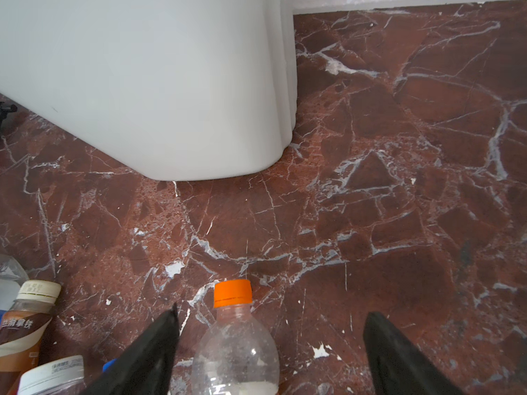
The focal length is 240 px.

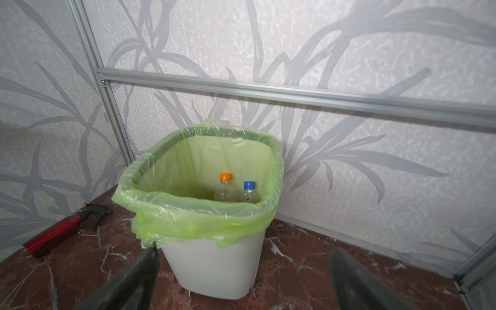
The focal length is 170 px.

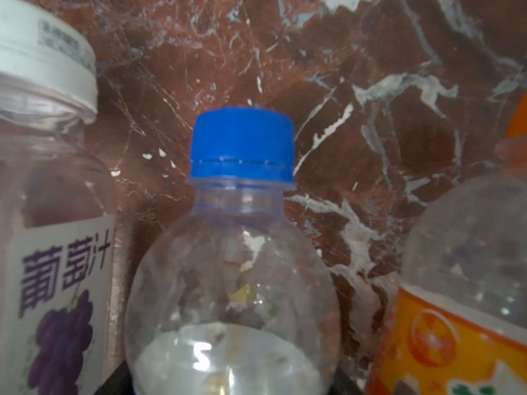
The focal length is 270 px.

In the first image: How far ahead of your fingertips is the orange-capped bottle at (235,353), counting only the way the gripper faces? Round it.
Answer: 0.03 m
